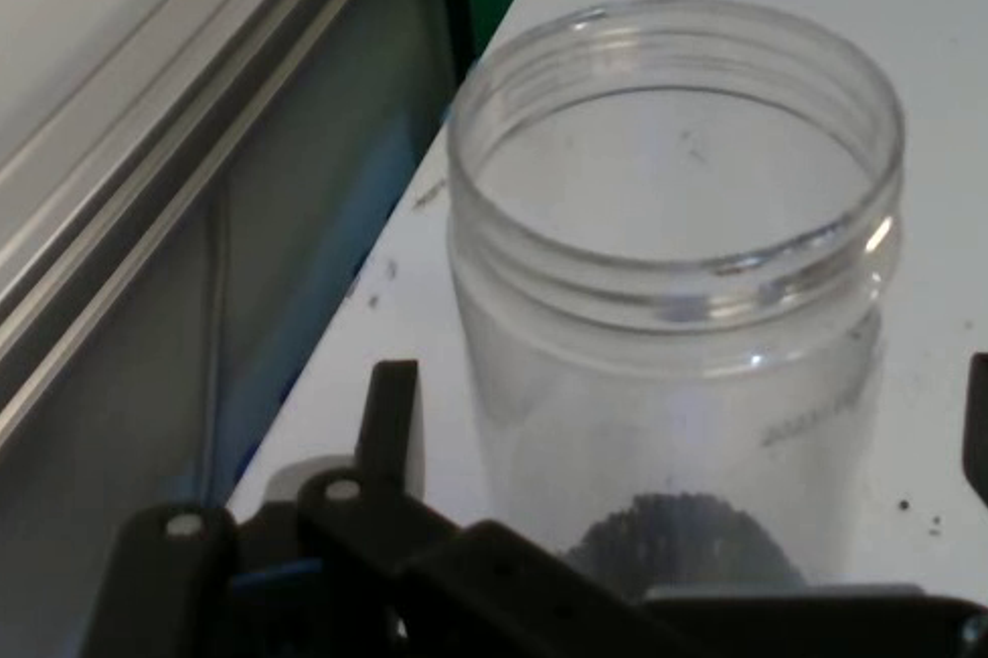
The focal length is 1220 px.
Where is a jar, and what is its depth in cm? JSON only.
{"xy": [677, 165], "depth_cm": 20.2}
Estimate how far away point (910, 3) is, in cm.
48.7
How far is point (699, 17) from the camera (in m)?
0.19
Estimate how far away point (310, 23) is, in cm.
62.3
